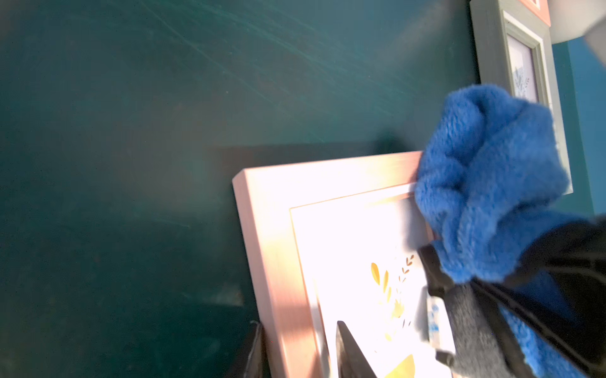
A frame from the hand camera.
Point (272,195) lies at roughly 82 millimeters from the camera.
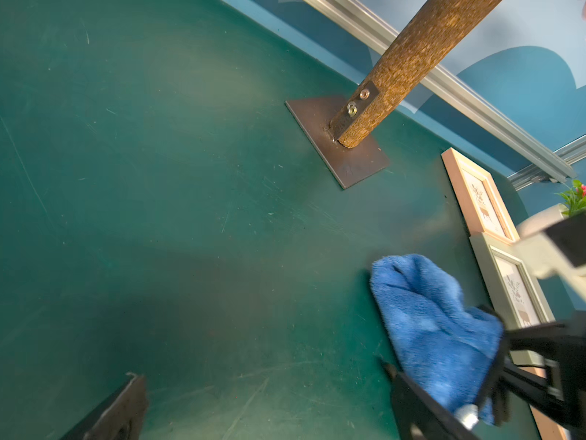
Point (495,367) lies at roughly 211 millimeters from the camera.
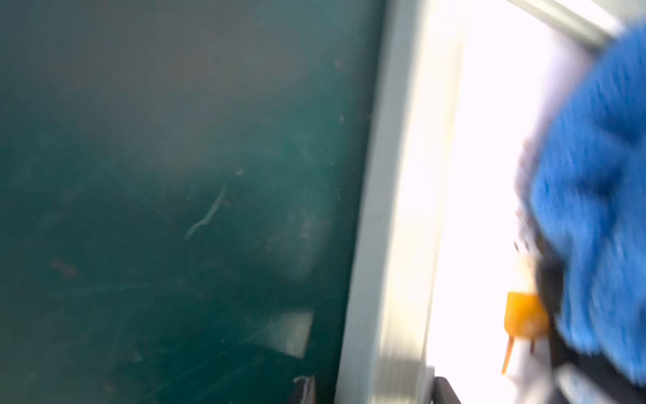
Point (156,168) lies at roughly 90 millimeters from the camera.
